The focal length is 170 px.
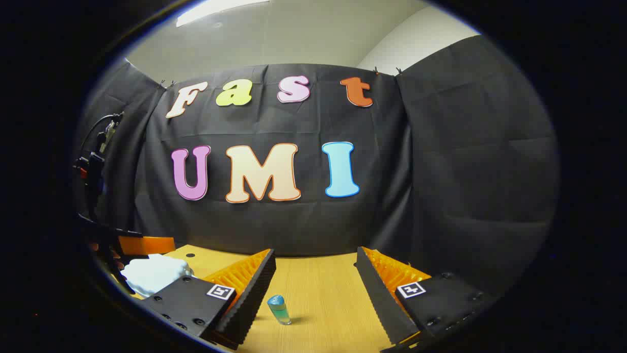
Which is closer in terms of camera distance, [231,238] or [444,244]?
[444,244]

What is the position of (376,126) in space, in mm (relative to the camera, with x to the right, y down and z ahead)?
(366, -336, 873)

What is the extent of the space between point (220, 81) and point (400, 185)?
1.40 m

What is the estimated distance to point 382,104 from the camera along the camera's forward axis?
91.3cm

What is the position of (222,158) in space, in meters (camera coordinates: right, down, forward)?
(-0.476, -0.107, 0.763)

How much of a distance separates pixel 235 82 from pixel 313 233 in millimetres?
1178

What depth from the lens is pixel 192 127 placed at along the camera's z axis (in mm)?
770

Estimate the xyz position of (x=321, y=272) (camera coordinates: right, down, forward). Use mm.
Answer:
(31, 460, 590)

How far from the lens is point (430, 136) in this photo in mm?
699

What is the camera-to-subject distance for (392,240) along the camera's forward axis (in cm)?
76.5

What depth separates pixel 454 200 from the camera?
1.762 feet

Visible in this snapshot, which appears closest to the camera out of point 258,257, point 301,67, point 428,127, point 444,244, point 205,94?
point 258,257

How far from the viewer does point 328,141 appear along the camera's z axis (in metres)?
0.83

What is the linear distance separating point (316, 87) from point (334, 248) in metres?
1.07

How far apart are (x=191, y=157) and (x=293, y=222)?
2.320 feet

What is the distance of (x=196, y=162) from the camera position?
73.9cm

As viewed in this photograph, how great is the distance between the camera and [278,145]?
810 millimetres

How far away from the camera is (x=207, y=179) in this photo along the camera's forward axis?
732 mm

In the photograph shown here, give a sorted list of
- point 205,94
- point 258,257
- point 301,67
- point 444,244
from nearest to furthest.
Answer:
1. point 258,257
2. point 444,244
3. point 205,94
4. point 301,67

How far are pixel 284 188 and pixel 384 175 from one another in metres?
0.52

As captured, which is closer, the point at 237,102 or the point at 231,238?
the point at 231,238

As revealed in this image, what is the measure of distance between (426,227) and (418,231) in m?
0.06

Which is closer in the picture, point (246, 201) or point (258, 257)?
point (258, 257)
